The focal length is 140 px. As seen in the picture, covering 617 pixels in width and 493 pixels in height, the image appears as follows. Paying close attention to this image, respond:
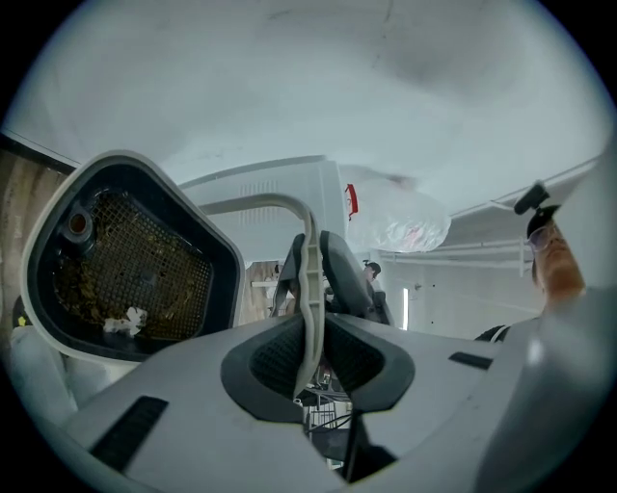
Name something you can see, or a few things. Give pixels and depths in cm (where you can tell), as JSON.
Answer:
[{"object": "handle", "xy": [306, 289], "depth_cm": 10.3}, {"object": "bin", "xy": [125, 255]}]

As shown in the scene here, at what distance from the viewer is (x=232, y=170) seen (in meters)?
0.395

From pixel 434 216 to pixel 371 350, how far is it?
631 millimetres

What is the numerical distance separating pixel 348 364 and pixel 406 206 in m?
0.540

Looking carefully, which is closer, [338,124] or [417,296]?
[338,124]

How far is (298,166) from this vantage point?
37.6 centimetres

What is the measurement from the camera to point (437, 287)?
2.636 m

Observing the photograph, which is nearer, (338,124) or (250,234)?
(338,124)

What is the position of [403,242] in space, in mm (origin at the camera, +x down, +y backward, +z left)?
(-16, -481, -341)

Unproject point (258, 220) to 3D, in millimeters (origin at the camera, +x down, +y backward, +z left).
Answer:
(-72, -379, 139)

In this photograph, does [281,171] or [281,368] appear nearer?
[281,368]

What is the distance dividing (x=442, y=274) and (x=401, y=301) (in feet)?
4.171

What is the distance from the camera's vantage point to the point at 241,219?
0.382 meters

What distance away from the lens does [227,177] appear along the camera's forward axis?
0.390 m

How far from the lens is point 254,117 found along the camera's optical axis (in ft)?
0.742

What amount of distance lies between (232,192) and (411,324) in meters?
4.591

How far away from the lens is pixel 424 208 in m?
0.469

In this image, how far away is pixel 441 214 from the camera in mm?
473
